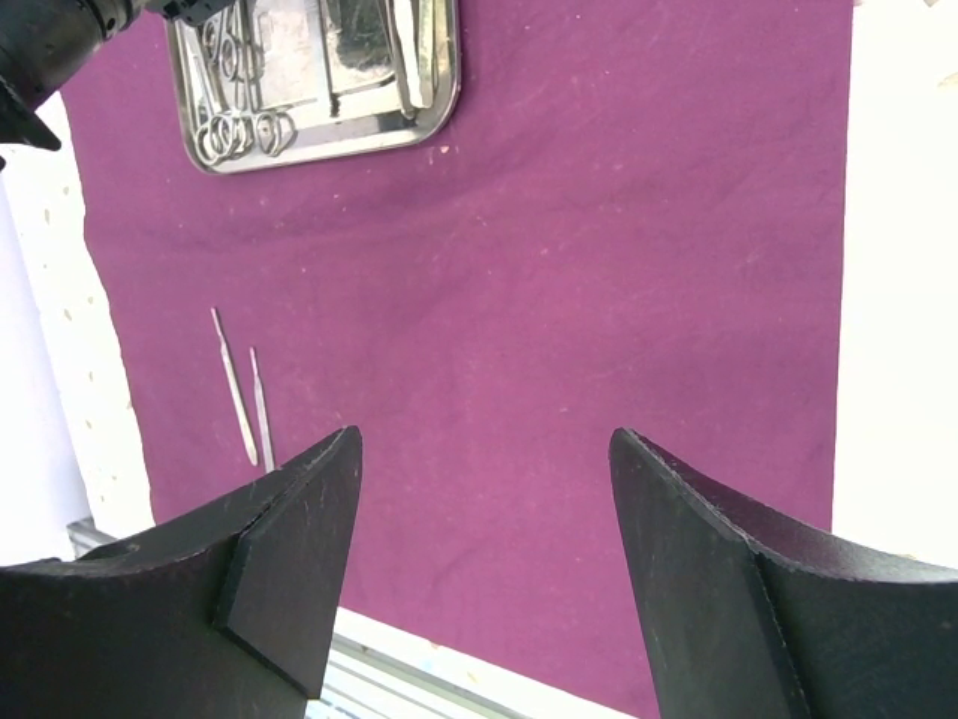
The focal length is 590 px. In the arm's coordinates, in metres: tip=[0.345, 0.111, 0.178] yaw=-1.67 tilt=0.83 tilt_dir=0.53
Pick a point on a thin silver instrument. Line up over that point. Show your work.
Thin silver instrument: at (225, 348)
Where the gripper would land: (670, 338)
Gap right in the image ~ -0.357 m
Gap up in the image ~ -0.045 m
Image right, in the arm's axes = (cos(yaw), sin(yaw)) = (cos(-1.67), sin(-1.67)) = (-0.099, -0.995)
Image up, in the arm's axes = (-sin(yaw), cos(yaw)) = (0.995, -0.099)
Move = gap right * image right + gap up * image up = -0.357 * (-0.099, -0.995) + (-0.045) * (0.995, -0.099) = (-0.009, 0.360) m
Goal = tip + move = (0.345, 0.111) + (-0.009, 0.360) = (0.336, 0.471) m
Length of the move = sqrt((-0.009)**2 + 0.360**2) = 0.360 m
Lined up before moving (within 0.02 m)? 0.360 >= 0.02, so no
